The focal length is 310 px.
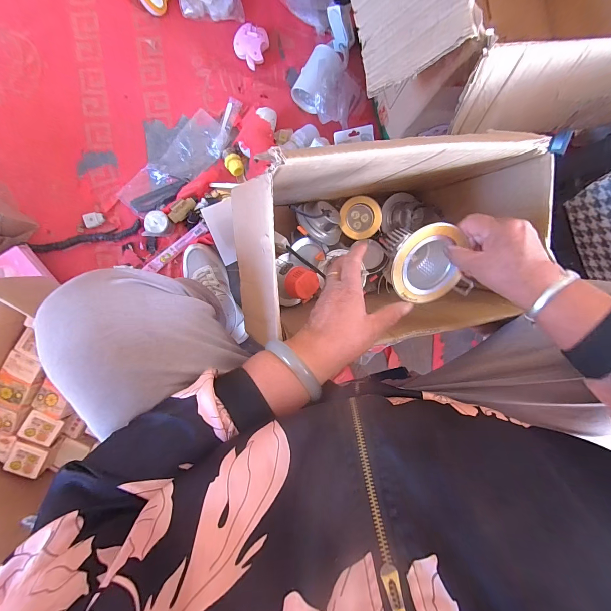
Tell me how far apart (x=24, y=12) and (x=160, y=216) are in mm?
520

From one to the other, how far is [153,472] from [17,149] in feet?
2.598

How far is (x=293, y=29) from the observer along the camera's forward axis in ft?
2.326

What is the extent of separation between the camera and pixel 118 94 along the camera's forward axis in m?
0.679

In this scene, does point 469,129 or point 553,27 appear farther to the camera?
point 553,27

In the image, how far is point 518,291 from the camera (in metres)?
0.304

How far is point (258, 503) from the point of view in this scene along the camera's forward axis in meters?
0.197

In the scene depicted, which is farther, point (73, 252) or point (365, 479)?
point (73, 252)

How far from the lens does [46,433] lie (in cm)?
53.1

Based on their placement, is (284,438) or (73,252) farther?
(73,252)

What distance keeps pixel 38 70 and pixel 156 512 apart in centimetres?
91.9

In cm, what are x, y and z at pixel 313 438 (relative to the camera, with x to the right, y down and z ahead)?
(0.5, 9.2, 21.5)

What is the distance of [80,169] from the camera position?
67.5cm

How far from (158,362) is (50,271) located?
0.590 metres

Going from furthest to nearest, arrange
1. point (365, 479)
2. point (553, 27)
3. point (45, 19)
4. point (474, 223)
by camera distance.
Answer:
point (553, 27)
point (45, 19)
point (474, 223)
point (365, 479)

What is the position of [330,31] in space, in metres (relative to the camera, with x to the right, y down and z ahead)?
(0.056, -0.618, 0.697)

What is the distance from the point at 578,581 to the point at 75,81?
1.017 m

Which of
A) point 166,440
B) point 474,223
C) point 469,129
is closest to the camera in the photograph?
point 166,440

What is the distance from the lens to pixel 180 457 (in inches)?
9.90

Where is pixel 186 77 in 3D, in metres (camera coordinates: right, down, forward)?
(-0.265, -0.510, 0.690)

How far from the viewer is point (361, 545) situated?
16.3 cm

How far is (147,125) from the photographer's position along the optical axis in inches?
27.03

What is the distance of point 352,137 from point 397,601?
0.750 m
